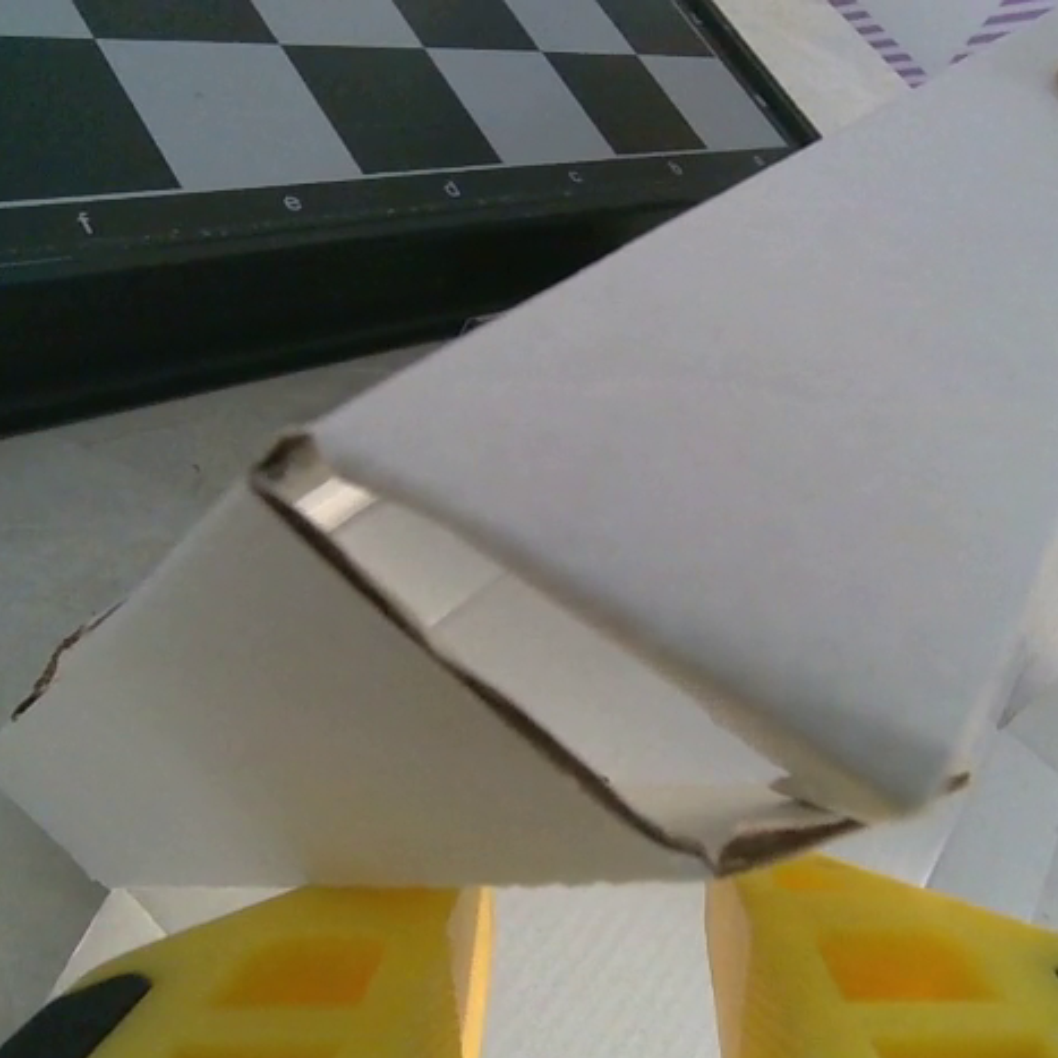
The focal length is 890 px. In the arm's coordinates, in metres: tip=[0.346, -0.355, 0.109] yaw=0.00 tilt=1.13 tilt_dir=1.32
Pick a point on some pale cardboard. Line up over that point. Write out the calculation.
Pale cardboard: pixel (769, 458)
Where the gripper would land: (375, 999)
Gap right in the picture ≈ -0.019 m (measured in the arm's xy plane; from this camera angle, the point appears right of the landing spot)
Gap up in the picture ≈ 0.007 m
Picture right, in the arm's axes = (cos(yaw), sin(yaw)) = (cos(0.00), sin(0.00)) = (1.000, 0.000)
Picture up, in the arm's axes = (-sin(yaw), cos(yaw)) = (0.000, 1.000)
Move = gap right * picture right + gap up * picture up = -0.019 * (1.000, 0.000) + 0.007 * (0.000, 1.000) = (-0.019, 0.007) m
Goal = tip + move = (0.346, -0.355) + (-0.019, 0.007) = (0.327, -0.348) m
Length of the move = sqrt((-0.019)^2 + 0.007^2) = 0.02025 m
Already lined up (within 0.02 m)? 0.02025 >= 0.02, so no
